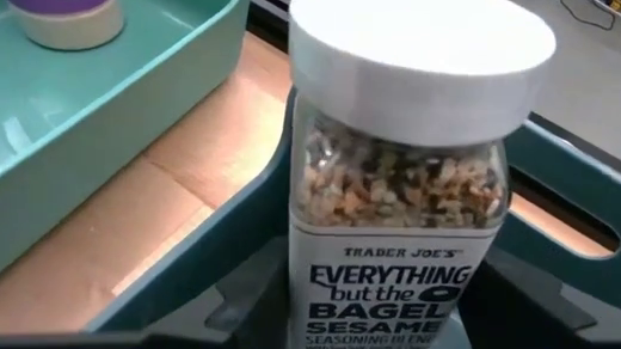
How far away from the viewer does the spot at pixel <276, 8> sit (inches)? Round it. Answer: 9 inches
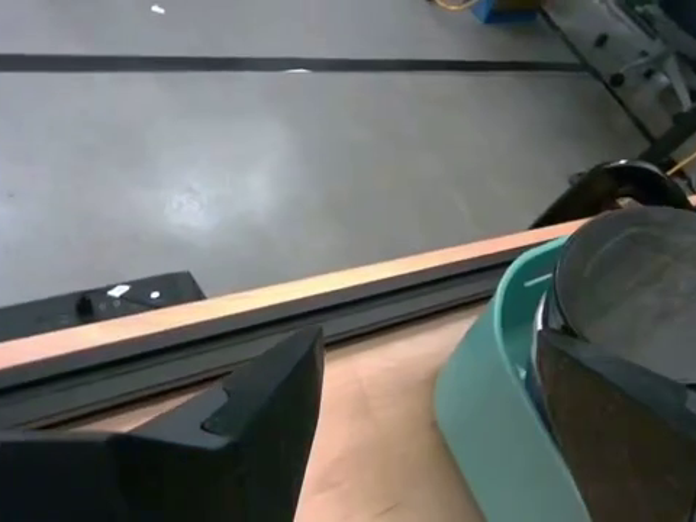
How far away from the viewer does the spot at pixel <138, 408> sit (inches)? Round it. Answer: 7 inches
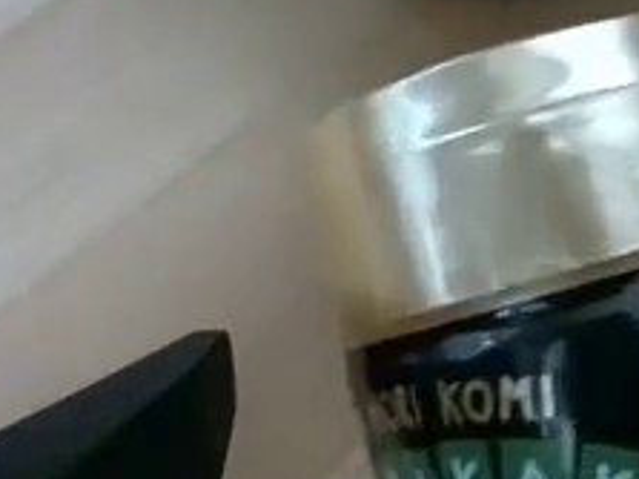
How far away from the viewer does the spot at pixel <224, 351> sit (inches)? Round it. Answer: 4 inches
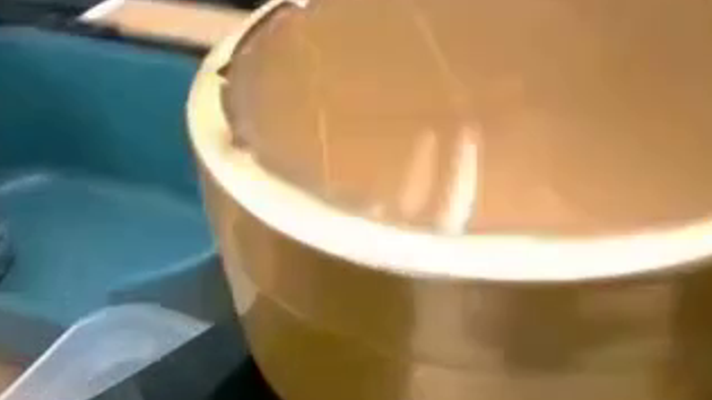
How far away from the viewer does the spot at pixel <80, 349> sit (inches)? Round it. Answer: 9 inches
